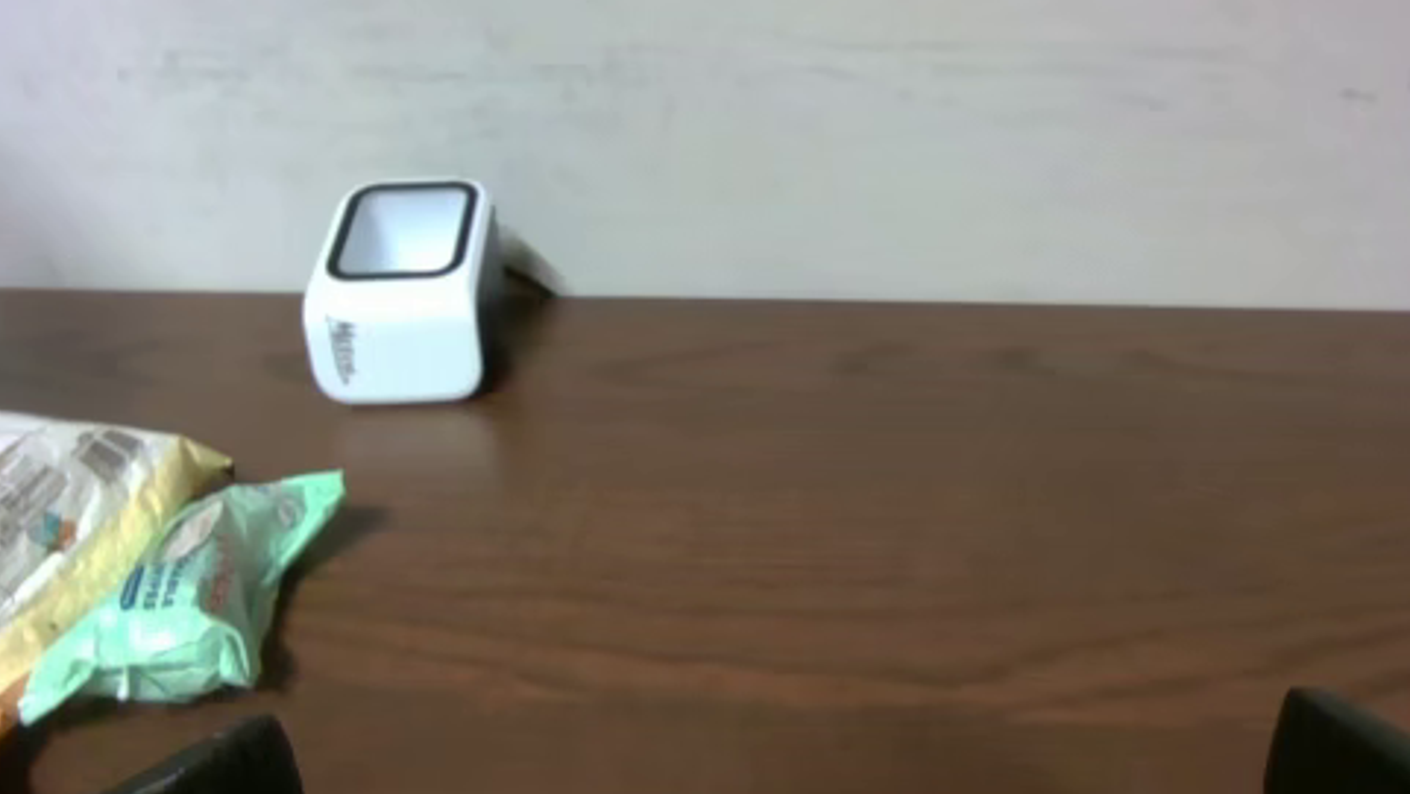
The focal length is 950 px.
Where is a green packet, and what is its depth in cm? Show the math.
Location: (165, 643)
Edges: (118, 699), (339, 472)
Span in the image = √((339 - 118)² + (699 - 472)²) = 317 px
Real span ≈ 11.0 cm
Distance from the camera = focal length · real span / span in the image = 950 · 11.0 / 317 = 33.0 cm
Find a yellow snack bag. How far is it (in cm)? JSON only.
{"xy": [1, 514], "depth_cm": 33.1}
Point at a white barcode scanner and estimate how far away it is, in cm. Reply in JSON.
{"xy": [405, 279], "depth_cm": 47.6}
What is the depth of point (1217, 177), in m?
0.546
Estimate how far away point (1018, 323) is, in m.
0.572
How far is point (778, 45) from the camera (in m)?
0.528
